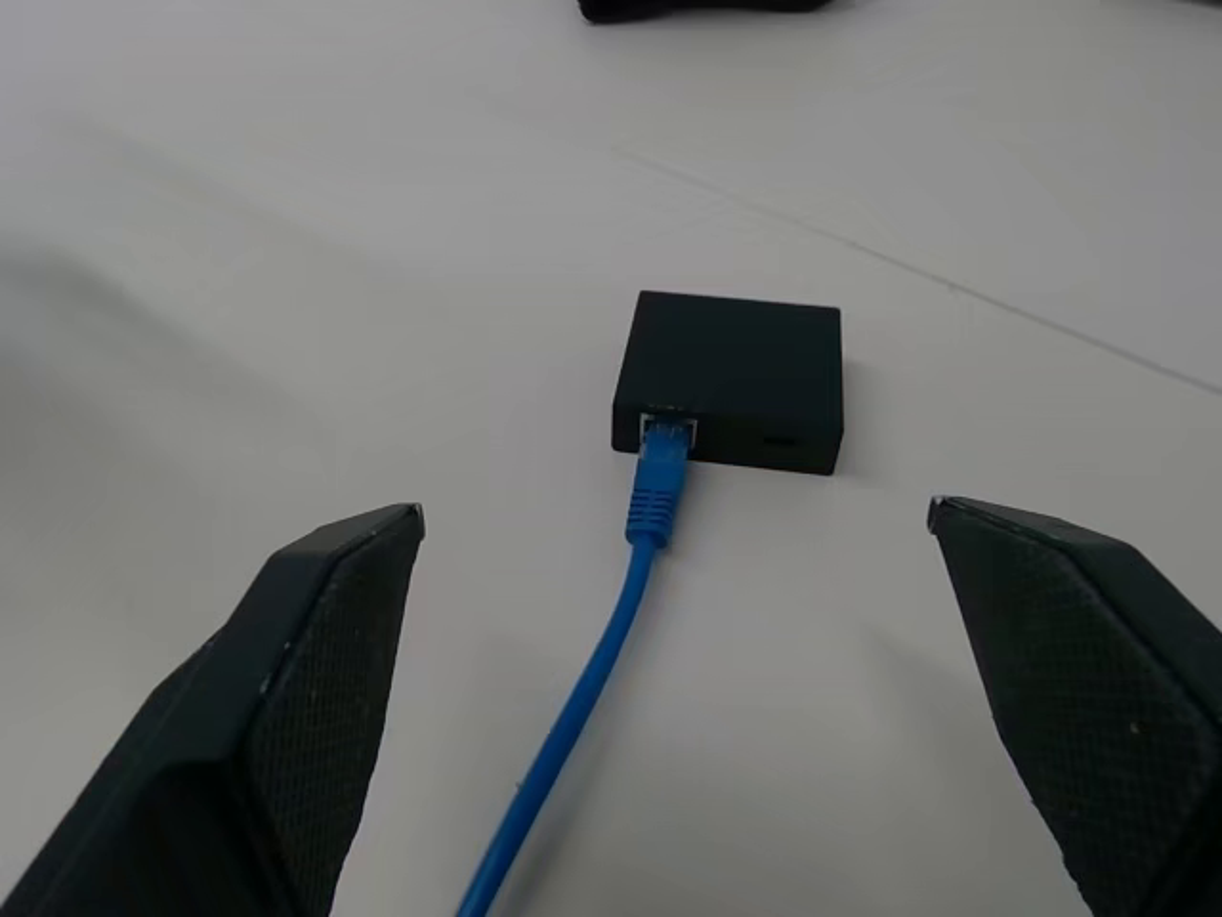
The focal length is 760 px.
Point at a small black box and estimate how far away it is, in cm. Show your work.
Pixel: (745, 367)
Endpoints: (621, 370), (841, 392)
Size in the image = sqrt((841 - 621)^2 + (392 - 370)^2) = 221 px
Real size ≈ 5.3 cm
Distance = focal length * real size / size in the image = 760 * 5.3 / 221 = 18.2 cm
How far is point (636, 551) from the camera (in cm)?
16.2
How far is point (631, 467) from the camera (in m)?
0.186
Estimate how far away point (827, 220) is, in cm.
25.7
